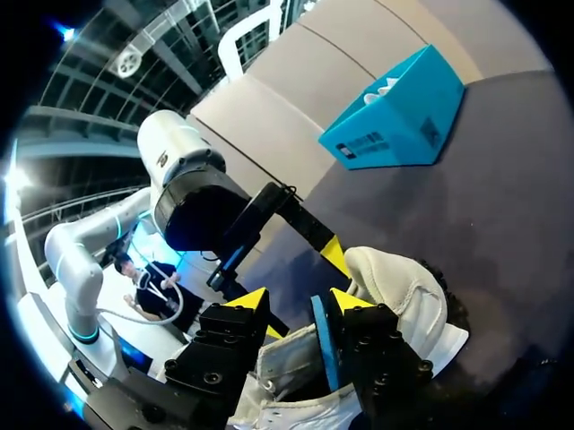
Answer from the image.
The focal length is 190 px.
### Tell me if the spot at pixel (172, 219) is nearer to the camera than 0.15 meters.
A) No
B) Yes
B

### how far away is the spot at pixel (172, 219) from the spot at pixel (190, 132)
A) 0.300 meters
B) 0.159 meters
B

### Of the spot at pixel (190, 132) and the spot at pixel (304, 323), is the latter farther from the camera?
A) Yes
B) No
A

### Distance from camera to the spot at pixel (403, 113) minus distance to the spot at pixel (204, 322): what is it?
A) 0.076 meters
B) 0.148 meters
B

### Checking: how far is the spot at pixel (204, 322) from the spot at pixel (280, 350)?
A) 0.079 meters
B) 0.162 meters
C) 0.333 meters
A

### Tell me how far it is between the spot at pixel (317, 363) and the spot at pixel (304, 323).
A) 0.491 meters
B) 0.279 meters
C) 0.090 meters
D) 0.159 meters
D

